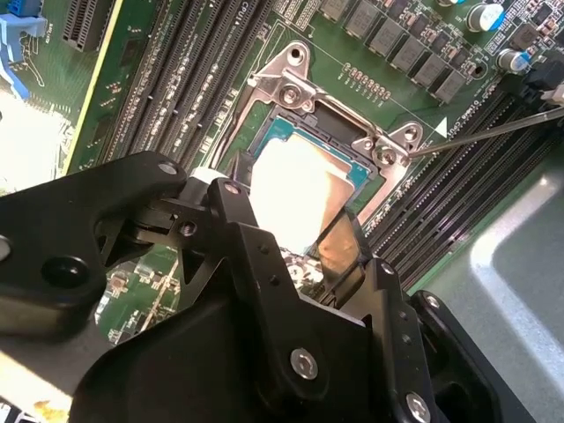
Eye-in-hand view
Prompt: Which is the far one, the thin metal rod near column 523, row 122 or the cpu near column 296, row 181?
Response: That would be the cpu.

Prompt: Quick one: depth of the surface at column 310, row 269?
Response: Somewhere near 17.2 centimeters.

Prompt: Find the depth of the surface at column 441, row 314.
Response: It's 10.9 centimeters away.

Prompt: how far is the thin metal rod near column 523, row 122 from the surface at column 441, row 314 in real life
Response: 6.2 centimeters or so.

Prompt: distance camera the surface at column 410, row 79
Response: Roughly 13.1 centimeters from the viewpoint.

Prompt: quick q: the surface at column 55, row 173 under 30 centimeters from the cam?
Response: Yes

